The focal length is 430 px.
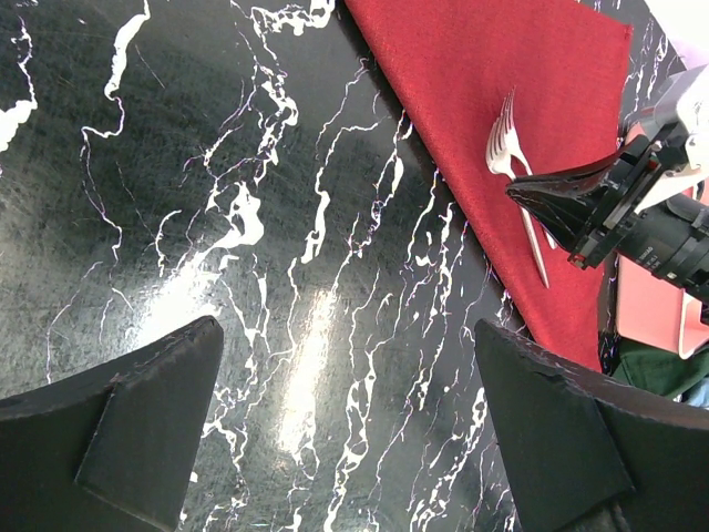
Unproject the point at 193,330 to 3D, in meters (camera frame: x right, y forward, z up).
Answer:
(-0.046, 0.121, -0.017)

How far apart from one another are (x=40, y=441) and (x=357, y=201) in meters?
0.277

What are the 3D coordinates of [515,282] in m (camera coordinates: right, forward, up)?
(0.159, 0.430, -0.012)

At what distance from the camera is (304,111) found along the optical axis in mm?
288

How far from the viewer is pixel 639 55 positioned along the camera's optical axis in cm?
53.9

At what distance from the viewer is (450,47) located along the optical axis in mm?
348

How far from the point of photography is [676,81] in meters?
0.242

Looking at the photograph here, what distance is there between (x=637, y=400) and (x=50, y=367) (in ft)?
0.853

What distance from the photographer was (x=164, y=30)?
23.3 cm

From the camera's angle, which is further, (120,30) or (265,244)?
(265,244)

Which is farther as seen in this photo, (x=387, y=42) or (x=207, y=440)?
(x=387, y=42)

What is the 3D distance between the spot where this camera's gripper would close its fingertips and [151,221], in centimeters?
15.5

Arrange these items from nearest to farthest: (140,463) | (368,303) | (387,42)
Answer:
1. (140,463)
2. (387,42)
3. (368,303)

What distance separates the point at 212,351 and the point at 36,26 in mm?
189

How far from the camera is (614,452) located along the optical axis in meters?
0.072

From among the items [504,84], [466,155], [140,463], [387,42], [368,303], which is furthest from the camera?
[504,84]

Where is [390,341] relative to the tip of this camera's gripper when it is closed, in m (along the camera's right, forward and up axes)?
(0.031, 0.214, -0.041)

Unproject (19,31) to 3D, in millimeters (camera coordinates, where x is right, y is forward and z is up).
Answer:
(-157, 199, 111)

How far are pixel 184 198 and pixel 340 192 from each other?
0.359 ft

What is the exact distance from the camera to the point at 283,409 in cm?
31.2

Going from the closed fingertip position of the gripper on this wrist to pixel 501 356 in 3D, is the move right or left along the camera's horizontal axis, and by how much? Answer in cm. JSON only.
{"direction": "right", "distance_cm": 4.4}

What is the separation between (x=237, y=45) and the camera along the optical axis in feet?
0.843

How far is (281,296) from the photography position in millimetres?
298

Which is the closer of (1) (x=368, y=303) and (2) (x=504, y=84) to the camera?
(1) (x=368, y=303)

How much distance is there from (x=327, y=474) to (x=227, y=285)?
0.179m

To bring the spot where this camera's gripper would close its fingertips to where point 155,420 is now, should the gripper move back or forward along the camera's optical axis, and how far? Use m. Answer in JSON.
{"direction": "back", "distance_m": 0.053}

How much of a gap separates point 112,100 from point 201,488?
243 mm
